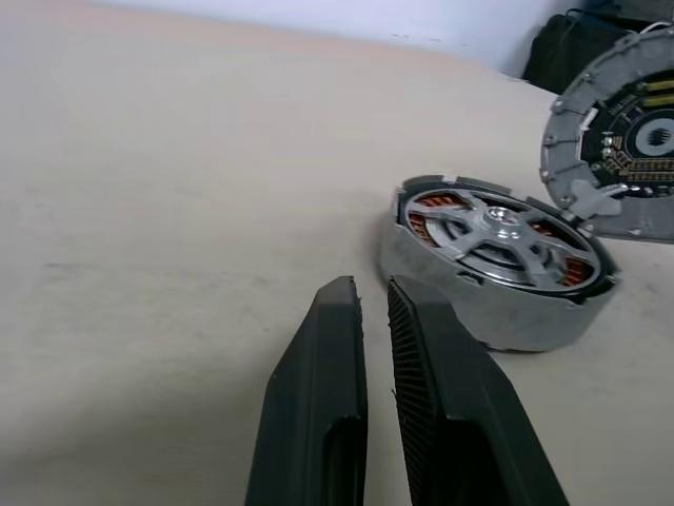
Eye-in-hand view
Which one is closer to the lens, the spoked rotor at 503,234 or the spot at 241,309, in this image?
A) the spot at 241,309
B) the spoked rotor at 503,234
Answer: A)
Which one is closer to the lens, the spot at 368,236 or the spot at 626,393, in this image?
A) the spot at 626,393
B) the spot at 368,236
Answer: A)
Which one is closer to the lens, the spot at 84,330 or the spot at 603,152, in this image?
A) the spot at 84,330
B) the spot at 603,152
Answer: A)
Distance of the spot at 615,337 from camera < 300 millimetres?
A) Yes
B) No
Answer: A)
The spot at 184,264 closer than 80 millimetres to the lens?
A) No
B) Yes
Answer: A)
